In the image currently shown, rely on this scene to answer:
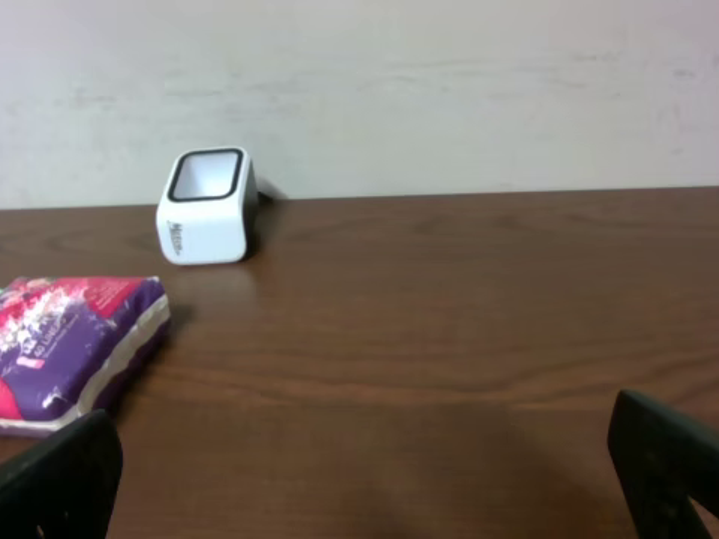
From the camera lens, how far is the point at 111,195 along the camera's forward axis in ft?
2.15

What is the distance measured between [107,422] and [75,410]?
24.1 cm

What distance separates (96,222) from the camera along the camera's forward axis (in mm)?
619

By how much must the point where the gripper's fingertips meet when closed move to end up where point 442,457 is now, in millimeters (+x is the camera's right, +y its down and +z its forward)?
(50, 75, 188)

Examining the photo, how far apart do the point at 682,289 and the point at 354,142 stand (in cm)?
36.8

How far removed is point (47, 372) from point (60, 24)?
1.479 ft

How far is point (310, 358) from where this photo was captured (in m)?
0.36

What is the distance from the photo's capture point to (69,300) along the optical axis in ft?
1.13

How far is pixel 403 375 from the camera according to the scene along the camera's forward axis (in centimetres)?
34.3

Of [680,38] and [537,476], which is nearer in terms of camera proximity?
[537,476]

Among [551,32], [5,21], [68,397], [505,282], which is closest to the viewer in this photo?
[68,397]

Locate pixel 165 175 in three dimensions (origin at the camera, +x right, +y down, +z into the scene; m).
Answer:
(-0.254, -0.123, 0.630)

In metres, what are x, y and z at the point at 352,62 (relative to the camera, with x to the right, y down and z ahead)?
(-0.008, -0.229, 0.534)

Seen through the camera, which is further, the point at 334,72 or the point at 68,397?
the point at 334,72

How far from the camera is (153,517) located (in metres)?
0.26

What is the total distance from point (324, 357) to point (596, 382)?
0.19 metres

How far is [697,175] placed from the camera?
1.841 ft

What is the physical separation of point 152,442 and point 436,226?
35.0 centimetres

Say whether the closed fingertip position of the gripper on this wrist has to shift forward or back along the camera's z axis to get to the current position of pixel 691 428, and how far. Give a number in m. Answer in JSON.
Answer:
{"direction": "back", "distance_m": 0.019}

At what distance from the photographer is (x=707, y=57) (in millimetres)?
497

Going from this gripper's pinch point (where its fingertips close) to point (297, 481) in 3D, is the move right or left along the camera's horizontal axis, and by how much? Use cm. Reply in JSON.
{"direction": "left", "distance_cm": 3.4}

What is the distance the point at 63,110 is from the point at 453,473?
24.31 inches

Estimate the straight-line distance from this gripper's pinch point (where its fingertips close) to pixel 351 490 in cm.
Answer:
19.5

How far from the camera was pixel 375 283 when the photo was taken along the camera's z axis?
445 millimetres

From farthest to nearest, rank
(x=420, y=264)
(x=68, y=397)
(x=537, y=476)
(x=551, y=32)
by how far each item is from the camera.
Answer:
(x=551, y=32), (x=420, y=264), (x=68, y=397), (x=537, y=476)

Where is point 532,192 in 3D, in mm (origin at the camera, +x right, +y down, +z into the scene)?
(209, -93, 590)
